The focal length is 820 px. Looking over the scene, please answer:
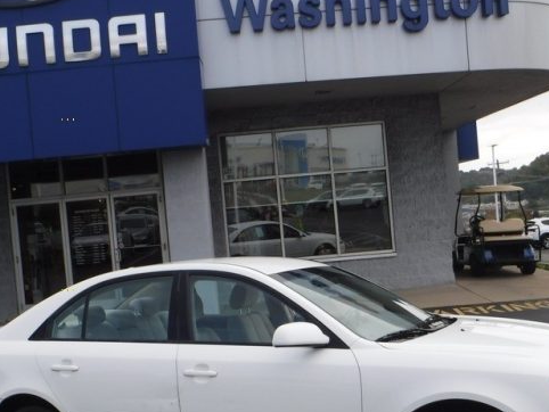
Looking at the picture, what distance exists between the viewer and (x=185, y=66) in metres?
12.5

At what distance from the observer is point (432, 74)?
536 inches

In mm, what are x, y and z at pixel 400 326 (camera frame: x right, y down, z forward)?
(785, 749, 5051)

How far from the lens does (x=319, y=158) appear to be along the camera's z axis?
16087 millimetres

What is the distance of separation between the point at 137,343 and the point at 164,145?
7.63 m

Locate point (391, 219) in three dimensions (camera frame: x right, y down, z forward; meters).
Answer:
(2.30, 0.26, 16.01)

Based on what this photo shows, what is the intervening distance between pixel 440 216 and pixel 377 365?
11903 millimetres

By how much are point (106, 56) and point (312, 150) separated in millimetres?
5004

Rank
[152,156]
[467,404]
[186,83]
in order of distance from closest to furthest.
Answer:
[467,404] → [186,83] → [152,156]

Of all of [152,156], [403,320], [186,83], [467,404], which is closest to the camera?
[467,404]

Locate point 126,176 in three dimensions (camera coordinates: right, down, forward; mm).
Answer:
(-2724, -534, 15155)

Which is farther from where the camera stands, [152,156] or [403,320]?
[152,156]

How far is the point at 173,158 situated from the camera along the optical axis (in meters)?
12.9

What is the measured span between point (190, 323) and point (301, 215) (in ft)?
36.7

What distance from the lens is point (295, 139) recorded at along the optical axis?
16.1 meters

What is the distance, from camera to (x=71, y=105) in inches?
493

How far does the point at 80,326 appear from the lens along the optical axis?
5333 mm

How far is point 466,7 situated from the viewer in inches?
523

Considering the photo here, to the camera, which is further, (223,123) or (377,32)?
(223,123)

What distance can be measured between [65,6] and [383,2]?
502 centimetres

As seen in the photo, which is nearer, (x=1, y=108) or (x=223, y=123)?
(x=1, y=108)

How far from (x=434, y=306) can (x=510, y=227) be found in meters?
5.56

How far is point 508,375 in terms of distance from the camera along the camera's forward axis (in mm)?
4218
